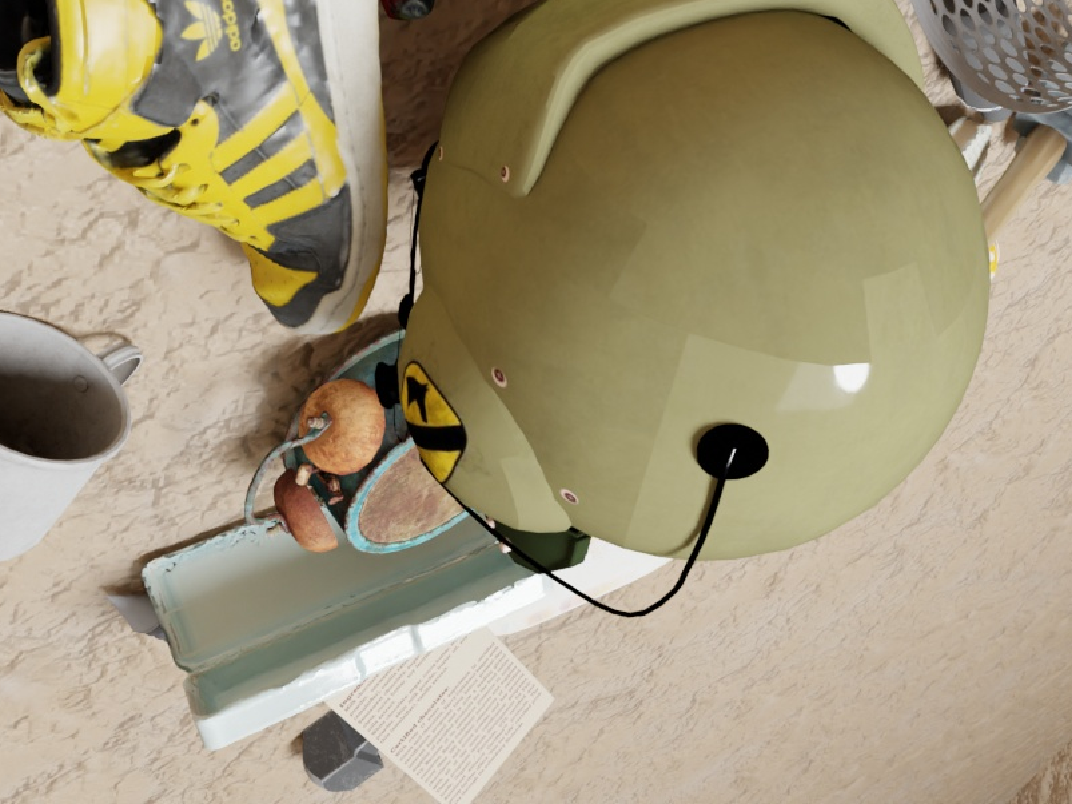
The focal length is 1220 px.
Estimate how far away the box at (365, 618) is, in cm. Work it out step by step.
Edge pixels: (195, 724), (539, 576)
Real size ≈ 20.8 cm
Apparent size = sqrt((539 - 195)^2 + (724 - 576)^2) = 374 px
Distance from the camera = focal length * real size / apparent size = 1220 * 20.8 / 374 = 67.9 cm
